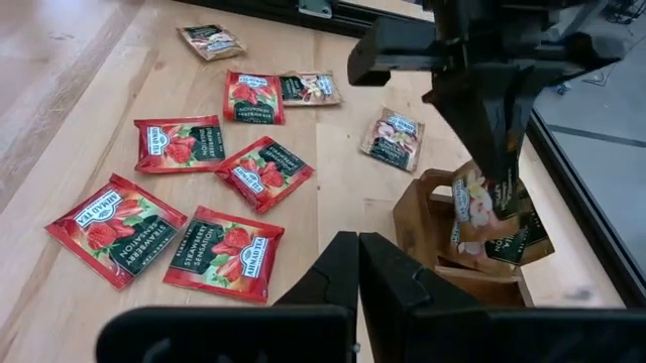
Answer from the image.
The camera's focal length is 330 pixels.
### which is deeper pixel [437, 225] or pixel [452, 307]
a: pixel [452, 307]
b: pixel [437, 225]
b: pixel [437, 225]

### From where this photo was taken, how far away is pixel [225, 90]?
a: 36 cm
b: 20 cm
a: 36 cm

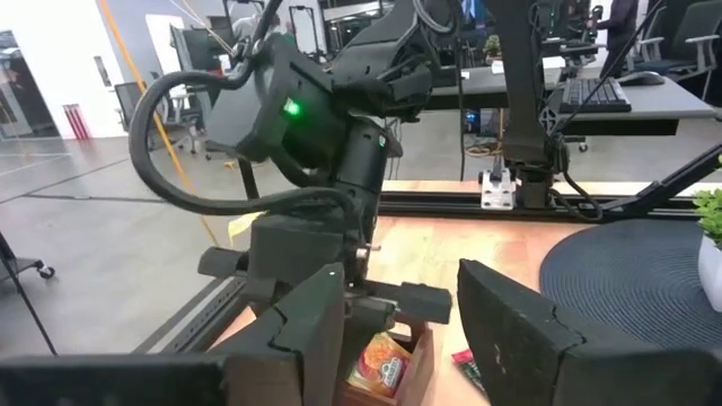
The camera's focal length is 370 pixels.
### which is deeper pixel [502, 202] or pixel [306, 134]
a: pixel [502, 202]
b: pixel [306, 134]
a: pixel [502, 202]

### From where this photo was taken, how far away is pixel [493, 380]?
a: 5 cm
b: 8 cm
b: 8 cm

